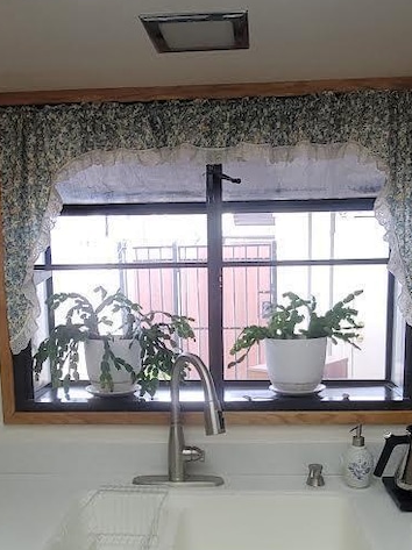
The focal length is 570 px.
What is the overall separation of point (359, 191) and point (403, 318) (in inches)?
16.7

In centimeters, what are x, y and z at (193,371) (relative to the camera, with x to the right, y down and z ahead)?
(-4, 34, 195)

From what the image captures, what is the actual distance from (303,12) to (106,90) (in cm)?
68

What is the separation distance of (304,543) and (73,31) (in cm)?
146

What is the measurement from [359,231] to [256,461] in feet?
2.67

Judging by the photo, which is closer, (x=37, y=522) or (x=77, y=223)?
(x=37, y=522)

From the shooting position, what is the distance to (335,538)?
5.09 feet

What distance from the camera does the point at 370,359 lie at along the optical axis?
1952 millimetres

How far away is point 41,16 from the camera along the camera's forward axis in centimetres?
128

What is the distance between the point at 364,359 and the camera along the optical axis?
77.1 inches

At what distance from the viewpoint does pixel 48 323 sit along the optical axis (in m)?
1.93

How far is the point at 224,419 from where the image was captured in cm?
165

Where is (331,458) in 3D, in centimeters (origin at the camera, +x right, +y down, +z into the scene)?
(39, 57, 171)

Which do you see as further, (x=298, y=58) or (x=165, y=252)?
(x=165, y=252)

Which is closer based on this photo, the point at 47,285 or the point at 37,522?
the point at 37,522

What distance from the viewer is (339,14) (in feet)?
4.29

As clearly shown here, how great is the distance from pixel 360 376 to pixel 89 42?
132 cm

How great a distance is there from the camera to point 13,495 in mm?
1604

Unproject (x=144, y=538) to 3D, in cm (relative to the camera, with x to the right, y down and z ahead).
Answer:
(-17, 72, 147)

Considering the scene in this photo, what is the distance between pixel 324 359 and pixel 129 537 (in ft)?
2.63

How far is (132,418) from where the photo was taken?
1762 mm
